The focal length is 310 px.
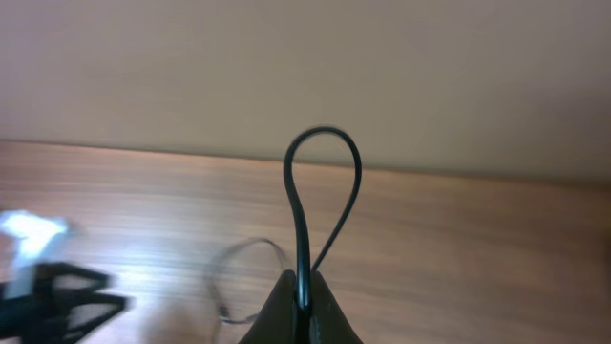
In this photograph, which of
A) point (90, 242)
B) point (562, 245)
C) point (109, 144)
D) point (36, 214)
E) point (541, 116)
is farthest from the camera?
point (109, 144)

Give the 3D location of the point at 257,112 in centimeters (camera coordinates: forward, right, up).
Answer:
(52.7, -7.7, 10.0)

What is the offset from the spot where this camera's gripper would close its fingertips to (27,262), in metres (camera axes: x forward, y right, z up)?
(0.233, -0.294, -0.062)

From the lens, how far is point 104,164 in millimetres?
656

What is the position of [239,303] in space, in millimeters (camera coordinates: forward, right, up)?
(491, -101, -210)

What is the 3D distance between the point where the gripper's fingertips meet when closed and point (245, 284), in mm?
447

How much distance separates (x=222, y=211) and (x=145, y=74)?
0.266 metres

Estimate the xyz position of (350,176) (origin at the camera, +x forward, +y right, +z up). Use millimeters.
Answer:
(601, 94, -10)

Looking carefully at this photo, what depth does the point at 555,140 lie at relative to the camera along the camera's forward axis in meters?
0.490

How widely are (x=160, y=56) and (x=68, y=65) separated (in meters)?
0.172

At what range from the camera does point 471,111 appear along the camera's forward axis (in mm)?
461

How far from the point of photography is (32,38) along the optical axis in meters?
0.455

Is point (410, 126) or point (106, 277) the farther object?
point (410, 126)

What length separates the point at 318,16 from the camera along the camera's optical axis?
368mm

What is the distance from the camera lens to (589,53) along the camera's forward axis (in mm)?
362

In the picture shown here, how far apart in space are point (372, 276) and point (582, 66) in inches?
15.63

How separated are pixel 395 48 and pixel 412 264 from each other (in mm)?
334

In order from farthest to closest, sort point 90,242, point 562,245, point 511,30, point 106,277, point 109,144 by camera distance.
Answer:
point 109,144, point 90,242, point 562,245, point 106,277, point 511,30

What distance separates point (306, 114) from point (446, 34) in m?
0.232

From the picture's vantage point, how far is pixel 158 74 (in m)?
0.482

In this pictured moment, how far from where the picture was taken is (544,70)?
387 mm

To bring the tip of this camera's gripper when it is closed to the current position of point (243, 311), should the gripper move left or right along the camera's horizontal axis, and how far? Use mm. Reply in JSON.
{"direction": "left", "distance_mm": 92}

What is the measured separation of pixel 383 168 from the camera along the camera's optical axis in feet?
2.002

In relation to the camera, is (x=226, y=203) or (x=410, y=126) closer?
(x=410, y=126)

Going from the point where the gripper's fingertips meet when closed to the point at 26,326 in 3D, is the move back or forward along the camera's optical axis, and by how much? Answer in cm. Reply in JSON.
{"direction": "forward", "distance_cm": 19.7}

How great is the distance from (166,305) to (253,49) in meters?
0.419

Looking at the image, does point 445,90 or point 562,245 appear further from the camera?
point 562,245
